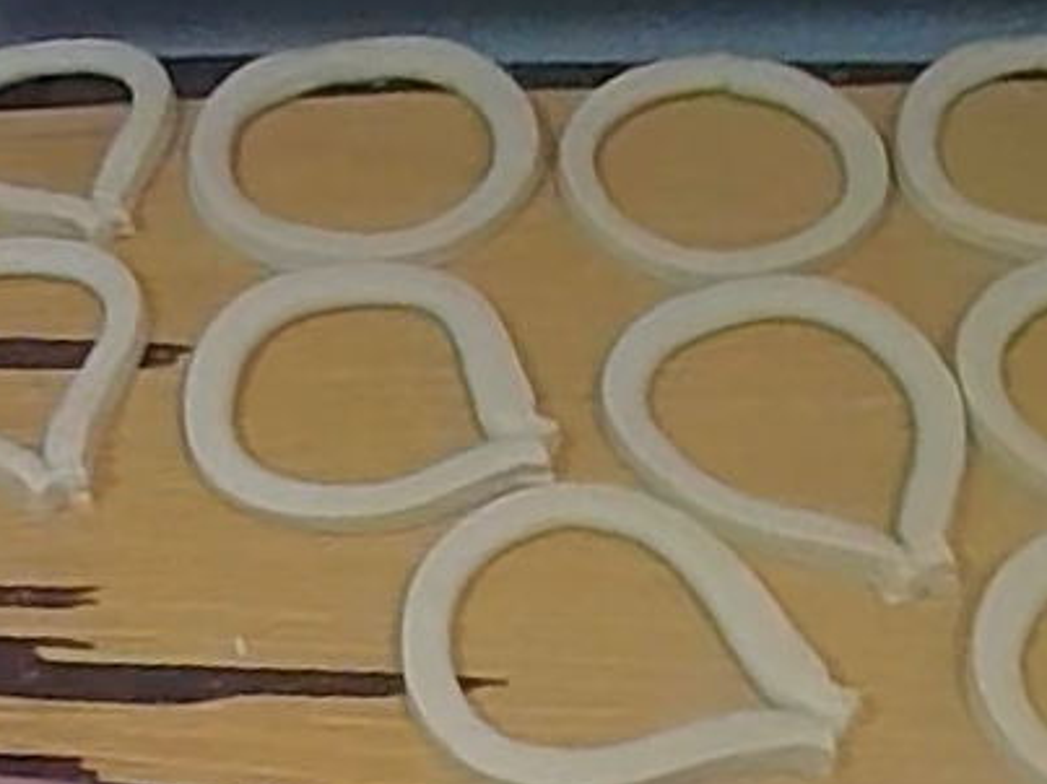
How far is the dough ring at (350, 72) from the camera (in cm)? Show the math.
Edges: (187, 158), (541, 142)
Real span ≈ 18.6 cm
Apparent span = √((541 - 187)² + (158 - 142)²) = 354 px
Focal length ≈ 1600 px
Distance = focal length · real span / apparent span = 1600 · 18.6 / 354 = 84.1 cm
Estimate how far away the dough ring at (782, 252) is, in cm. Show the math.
Edges: (558, 166), (890, 166)
Real span ≈ 16.8 cm
Apparent span = 890 - 558 = 332 px
Distance = focal length · real span / apparent span = 1600 · 16.8 / 332 = 81.0 cm
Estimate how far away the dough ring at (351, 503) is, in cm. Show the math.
Edges: (181, 424), (552, 427)
Real span ≈ 16.9 cm
Apparent span = √((552 - 181)² + (427 - 424)²) = 371 px
Distance = focal length · real span / apparent span = 1600 · 16.9 / 371 = 72.9 cm
